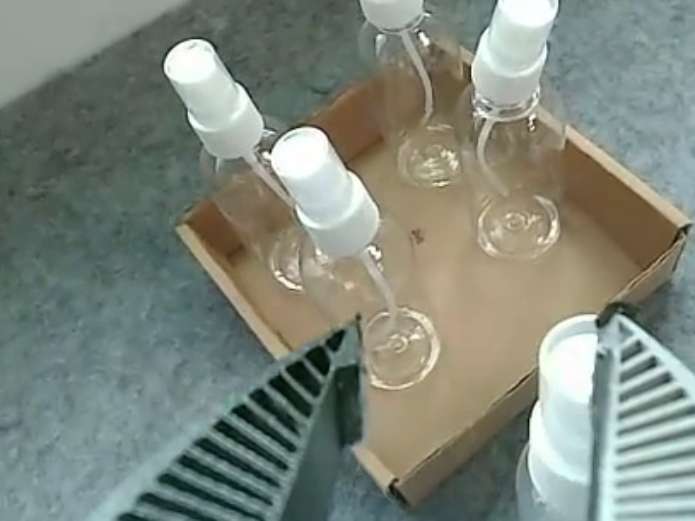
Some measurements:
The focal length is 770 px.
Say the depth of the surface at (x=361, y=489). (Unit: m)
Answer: 0.313 m
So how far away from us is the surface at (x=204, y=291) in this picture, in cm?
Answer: 37.3 cm
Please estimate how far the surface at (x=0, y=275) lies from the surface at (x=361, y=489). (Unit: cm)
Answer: 22.1 cm
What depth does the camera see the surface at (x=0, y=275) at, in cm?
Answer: 40.5 cm
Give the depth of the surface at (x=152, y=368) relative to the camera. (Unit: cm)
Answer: 36.0 cm
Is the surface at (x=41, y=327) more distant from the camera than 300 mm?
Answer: yes
